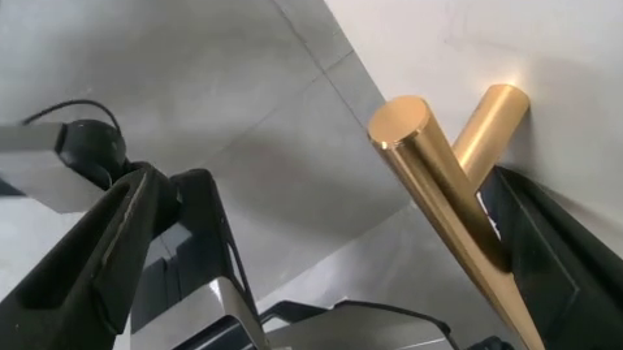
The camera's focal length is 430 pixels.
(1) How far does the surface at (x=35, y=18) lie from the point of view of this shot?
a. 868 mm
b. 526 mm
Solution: b
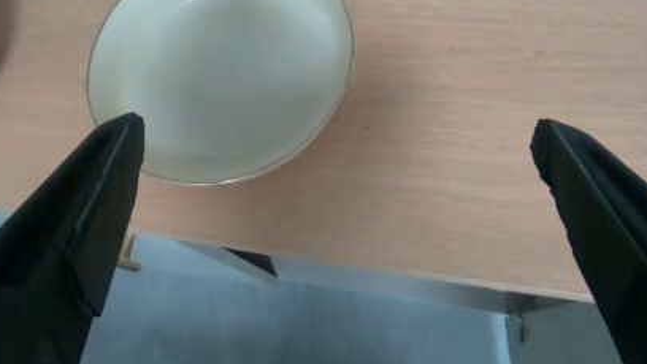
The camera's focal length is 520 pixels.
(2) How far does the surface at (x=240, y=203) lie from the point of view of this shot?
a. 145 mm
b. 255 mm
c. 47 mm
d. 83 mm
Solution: b
